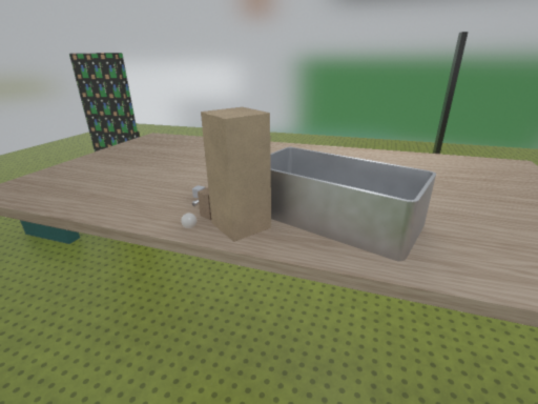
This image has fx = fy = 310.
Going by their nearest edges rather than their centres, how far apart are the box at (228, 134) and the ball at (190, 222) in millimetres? 30 mm.
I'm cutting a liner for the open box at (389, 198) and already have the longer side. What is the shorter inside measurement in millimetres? 159 mm.
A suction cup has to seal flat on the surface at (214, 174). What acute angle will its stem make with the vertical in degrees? 90°.
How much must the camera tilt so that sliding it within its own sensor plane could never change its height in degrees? 65°.
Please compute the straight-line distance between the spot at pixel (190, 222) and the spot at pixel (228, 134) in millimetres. 213 mm.
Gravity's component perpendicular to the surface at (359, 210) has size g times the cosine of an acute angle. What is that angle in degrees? 90°.
